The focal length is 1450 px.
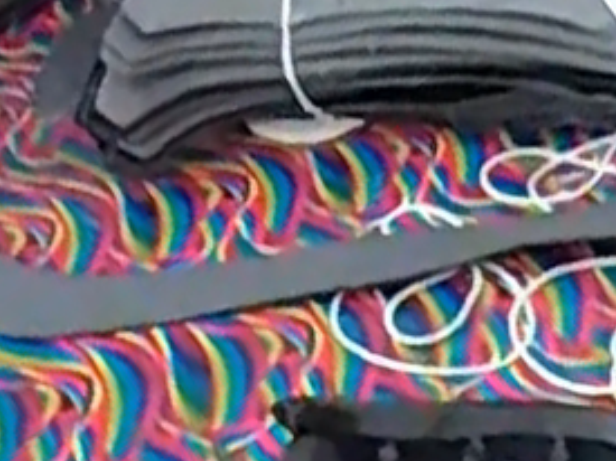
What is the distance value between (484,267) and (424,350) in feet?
0.151

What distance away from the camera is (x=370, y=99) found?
618mm

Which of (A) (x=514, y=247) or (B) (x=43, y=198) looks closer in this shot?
(A) (x=514, y=247)

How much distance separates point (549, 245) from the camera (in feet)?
1.815

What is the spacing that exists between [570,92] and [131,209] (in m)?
0.190

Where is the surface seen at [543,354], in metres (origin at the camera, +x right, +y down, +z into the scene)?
(0.083, 0.044, 0.511)

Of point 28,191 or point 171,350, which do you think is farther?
point 28,191

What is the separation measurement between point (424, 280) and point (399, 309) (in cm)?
1.8

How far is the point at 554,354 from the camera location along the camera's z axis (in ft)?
1.677

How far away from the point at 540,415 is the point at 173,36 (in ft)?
0.876

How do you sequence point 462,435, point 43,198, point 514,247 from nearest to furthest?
point 462,435 → point 514,247 → point 43,198

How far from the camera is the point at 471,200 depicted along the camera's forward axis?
1.927 feet

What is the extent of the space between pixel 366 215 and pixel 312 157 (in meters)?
0.052

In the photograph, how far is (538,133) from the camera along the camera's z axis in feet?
2.025

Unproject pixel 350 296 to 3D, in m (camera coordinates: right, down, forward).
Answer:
(0.016, 0.025, 0.543)

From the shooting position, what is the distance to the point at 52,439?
1.629ft

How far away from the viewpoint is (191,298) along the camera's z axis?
21.73 inches

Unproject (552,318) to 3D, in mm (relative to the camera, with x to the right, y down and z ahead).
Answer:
(89, 32, 524)

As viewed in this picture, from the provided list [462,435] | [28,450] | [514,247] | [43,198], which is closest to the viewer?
[462,435]

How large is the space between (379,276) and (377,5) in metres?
0.129

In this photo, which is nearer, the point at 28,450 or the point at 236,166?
the point at 28,450

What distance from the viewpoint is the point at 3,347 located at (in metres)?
0.538

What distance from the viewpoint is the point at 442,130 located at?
0.627 m
